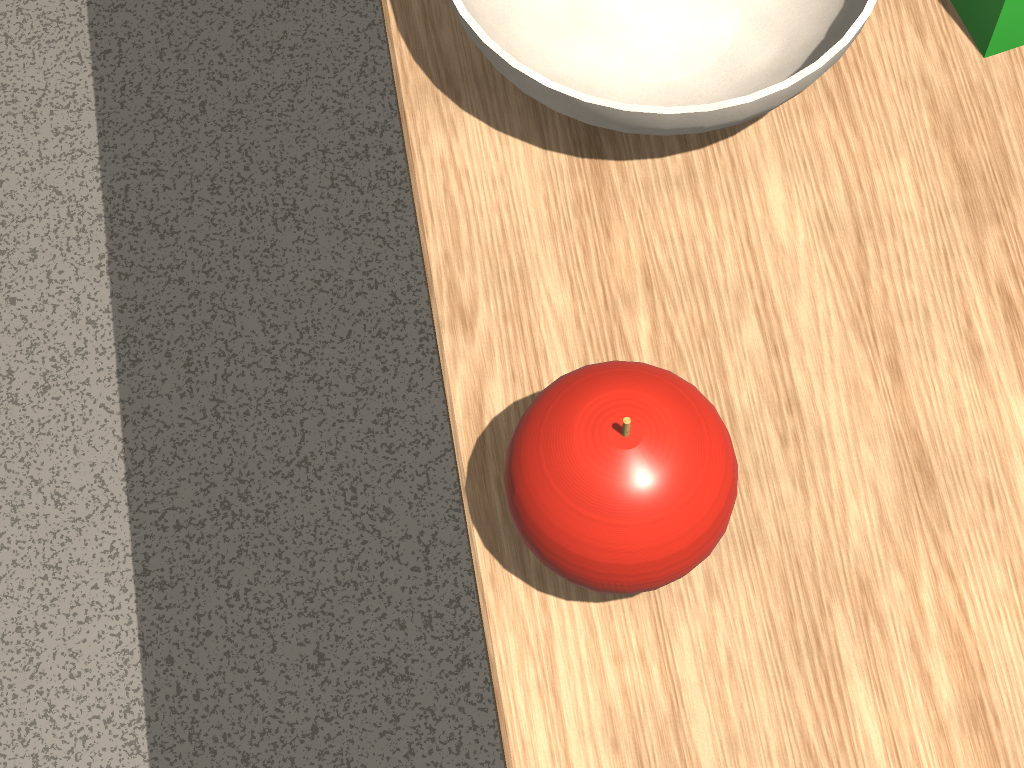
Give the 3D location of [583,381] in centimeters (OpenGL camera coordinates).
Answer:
(2.4, 0.1, -63.5)

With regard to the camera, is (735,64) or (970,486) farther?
(735,64)

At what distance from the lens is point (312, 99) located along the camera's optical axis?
1.865m

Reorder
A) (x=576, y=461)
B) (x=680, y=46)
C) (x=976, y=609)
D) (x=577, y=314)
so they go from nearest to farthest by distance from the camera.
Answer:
(x=576, y=461)
(x=976, y=609)
(x=577, y=314)
(x=680, y=46)

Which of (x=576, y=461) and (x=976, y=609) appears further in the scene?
(x=976, y=609)

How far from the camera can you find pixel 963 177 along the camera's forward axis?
745mm

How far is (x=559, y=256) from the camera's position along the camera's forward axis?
0.731 metres

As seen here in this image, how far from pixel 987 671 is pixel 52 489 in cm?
117.7

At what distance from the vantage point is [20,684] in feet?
5.296

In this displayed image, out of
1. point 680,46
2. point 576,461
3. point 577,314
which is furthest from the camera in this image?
point 680,46

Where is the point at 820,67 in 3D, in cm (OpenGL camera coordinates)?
(11.2, 11.5, -69.5)

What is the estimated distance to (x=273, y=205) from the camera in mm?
1814

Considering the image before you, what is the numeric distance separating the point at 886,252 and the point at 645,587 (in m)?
0.179

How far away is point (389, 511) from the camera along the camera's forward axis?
167.9cm

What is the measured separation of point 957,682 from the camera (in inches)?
25.91

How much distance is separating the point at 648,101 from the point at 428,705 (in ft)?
3.083

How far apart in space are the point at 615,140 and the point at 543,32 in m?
0.055

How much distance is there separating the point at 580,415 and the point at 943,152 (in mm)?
218

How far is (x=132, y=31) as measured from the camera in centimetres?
190.1

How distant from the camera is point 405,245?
1794 mm

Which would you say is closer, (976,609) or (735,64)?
(976,609)

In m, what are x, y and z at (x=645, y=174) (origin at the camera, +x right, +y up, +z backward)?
(0.052, 0.082, -0.746)

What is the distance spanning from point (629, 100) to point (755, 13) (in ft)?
0.219
